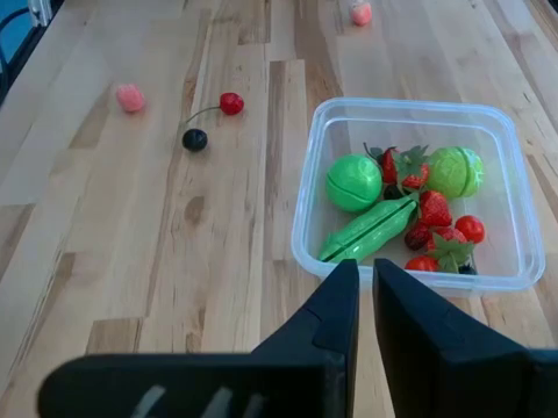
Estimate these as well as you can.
Prompt: Was the camera aimed too far left to have the pea pod centred?
Response: yes

Prompt: Which side of the image centre has room free of the pea pod, left or right?
Response: left

